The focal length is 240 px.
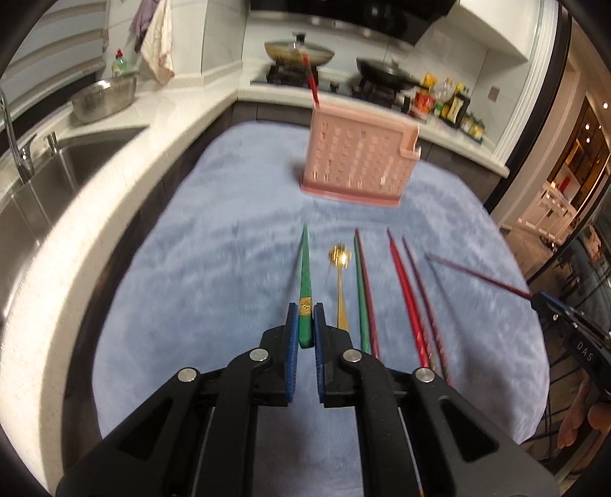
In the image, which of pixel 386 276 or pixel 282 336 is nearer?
pixel 282 336

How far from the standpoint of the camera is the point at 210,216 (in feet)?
1.019

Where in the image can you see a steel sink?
(46, 180)

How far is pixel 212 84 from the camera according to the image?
676 millimetres

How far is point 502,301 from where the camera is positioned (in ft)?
0.964

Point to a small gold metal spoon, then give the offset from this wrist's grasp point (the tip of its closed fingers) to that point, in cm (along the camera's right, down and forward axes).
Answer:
(340, 275), offset (4.2, -0.1, 15.3)

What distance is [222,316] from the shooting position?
0.221 meters

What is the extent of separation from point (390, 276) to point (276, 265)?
0.150m

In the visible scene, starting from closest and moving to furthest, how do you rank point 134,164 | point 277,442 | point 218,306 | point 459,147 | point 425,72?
point 277,442 → point 218,306 → point 134,164 → point 459,147 → point 425,72

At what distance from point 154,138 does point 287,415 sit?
0.493 meters

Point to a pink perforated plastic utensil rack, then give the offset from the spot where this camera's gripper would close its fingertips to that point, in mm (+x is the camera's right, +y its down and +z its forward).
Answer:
[357, 163], offset (80, -166, 211)

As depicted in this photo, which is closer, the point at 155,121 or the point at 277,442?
the point at 277,442

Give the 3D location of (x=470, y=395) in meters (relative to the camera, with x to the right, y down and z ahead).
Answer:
(0.204, 0.182, 0.194)

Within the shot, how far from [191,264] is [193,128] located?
13.56 inches

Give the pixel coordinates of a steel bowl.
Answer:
[103,100]

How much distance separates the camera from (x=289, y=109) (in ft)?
2.408

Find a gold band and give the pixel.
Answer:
[306, 306]

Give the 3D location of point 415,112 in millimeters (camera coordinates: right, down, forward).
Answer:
(518, -639, 892)

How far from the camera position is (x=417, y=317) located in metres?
0.259

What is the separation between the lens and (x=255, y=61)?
39.20 inches

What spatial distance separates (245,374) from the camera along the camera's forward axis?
0.067 meters

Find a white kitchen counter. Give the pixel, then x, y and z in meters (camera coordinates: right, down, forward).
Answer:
(126, 161), at (-0.308, -0.149, 0.296)

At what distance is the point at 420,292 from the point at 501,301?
187mm
